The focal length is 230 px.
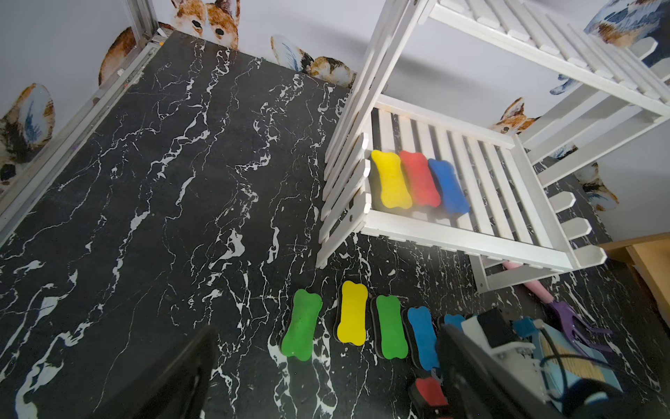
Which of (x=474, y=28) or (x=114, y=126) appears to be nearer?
(x=474, y=28)

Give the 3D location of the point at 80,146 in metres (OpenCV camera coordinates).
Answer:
(-0.351, -0.077, 0.331)

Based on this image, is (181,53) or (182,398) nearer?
(182,398)

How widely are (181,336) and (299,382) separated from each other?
143mm

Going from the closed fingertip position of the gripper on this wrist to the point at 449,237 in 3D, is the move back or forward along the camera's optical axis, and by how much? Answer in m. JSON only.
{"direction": "forward", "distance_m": 0.153}

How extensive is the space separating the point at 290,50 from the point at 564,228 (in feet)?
1.907

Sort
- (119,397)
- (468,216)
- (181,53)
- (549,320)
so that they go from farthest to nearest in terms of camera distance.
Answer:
(181,53) > (549,320) > (468,216) > (119,397)

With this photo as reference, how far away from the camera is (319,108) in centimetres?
50.6

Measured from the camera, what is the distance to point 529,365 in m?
0.222

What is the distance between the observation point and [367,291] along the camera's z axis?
32.7 cm

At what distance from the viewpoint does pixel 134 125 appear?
369mm

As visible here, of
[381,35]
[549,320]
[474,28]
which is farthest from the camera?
[549,320]

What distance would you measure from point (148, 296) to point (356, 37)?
563 millimetres

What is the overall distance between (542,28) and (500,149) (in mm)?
197

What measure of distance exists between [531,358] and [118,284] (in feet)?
1.449

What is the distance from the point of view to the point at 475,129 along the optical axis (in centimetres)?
37.1

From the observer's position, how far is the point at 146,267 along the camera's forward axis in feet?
0.932

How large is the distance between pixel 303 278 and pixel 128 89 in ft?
1.372

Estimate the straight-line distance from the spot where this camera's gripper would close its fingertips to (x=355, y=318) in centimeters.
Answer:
22.9

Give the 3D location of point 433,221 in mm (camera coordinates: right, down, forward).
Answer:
(121, 18, 267)

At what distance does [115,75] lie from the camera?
45.5 cm

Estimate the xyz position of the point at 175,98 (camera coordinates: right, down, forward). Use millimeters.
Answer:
(-270, -176, 415)

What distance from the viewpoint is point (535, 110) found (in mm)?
603

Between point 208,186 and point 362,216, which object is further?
point 208,186

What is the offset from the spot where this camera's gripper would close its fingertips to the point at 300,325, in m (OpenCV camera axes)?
(-0.033, 0.087, 0.188)

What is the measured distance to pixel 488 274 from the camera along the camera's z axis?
41.5cm

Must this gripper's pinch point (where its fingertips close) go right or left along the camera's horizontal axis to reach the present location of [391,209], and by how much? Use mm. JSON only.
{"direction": "right", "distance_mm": 65}
